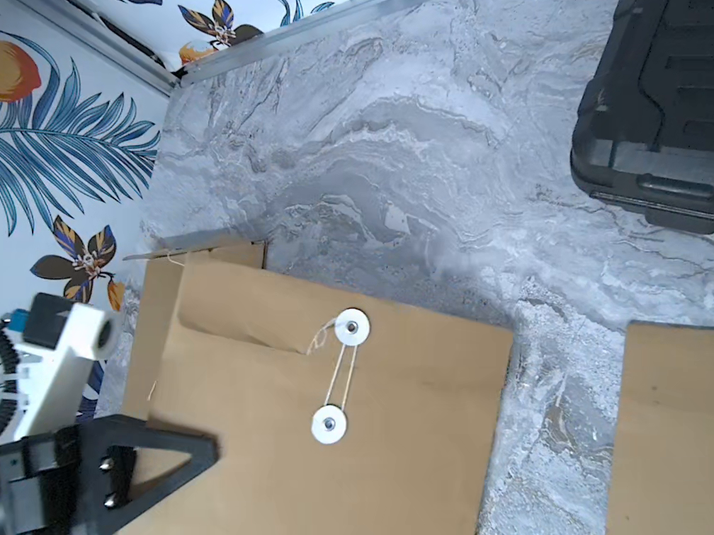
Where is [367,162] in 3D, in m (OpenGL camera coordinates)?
(0.013, 0.099, -0.499)

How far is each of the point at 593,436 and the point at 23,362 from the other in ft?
1.238

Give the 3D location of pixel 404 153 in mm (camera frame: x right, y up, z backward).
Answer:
(48, 103, -473)

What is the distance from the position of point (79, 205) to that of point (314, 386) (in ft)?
1.928

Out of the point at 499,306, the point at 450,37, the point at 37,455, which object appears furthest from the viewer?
the point at 450,37

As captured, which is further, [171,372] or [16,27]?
[16,27]

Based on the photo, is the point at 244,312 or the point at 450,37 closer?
the point at 244,312

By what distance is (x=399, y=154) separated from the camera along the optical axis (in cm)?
47.7

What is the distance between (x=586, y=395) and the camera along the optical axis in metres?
0.314

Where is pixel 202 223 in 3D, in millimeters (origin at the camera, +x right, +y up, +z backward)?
(-200, 51, -646)

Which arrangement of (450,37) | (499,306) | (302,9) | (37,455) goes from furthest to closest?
(302,9) > (450,37) > (499,306) > (37,455)

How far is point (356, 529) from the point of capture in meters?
0.305

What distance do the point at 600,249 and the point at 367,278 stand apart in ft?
0.683

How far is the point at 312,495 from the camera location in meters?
0.305

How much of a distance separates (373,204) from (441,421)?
0.228 m

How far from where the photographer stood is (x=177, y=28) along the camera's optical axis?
0.746 metres

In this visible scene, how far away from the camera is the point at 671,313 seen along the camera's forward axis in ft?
0.979

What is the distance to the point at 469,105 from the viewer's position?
44.3 cm

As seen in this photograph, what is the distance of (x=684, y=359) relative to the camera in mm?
286

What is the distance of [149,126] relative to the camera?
826mm

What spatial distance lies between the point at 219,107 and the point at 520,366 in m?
0.546

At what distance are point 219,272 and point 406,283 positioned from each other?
6.74 inches

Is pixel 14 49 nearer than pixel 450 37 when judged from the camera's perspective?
No
